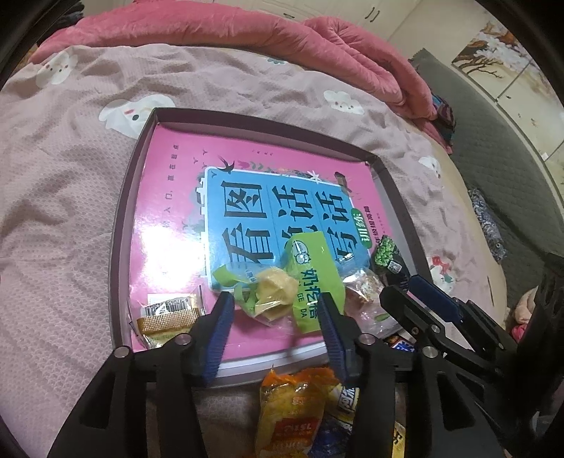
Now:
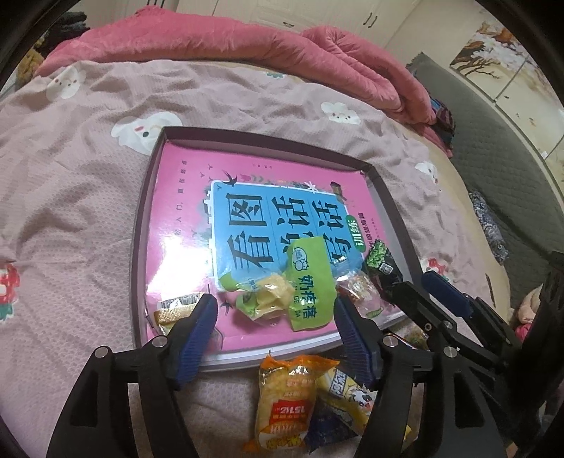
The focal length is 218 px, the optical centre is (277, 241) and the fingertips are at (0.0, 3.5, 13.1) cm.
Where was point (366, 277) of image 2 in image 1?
[375, 277]
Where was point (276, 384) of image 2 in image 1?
[280, 403]
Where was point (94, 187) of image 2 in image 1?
[77, 175]
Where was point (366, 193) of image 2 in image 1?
[372, 185]
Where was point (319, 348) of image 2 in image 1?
[323, 357]
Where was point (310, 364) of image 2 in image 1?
[318, 379]
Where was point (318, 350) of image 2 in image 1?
[322, 359]
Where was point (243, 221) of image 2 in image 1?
[240, 212]
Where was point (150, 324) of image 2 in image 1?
[134, 331]
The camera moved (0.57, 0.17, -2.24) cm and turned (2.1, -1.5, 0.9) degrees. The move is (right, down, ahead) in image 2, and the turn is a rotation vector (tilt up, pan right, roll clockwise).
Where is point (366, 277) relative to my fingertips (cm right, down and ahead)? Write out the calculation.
Match in image 1: (375, 277)
Lens distortion: too large to triangulate
Depth by eye ≈ 18.5 cm
Right of the camera ≈ 8.1 cm
Down from the camera ≈ 3.3 cm
Offset = (right, down, depth) − fingertips = (8.1, 3.3, 18.5) − (0.0, 3.5, 13.1) = (8.1, -0.2, 5.4) cm
Would closing now pinch that exact spot? no
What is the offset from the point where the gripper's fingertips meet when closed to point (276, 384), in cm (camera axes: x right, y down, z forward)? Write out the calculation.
Match in image 1: (280, 403)
Lens distortion: too large to triangulate
Depth by eye ≈ 10.7 cm
Right of the camera ≈ -0.1 cm
Down from the camera ≈ 8.4 cm
Offset = (right, down, depth) − fingertips = (-0.1, 8.4, 10.7) − (0.0, 3.5, 13.1) = (-0.1, 4.9, -2.4) cm
Would closing now pinch that exact spot? no
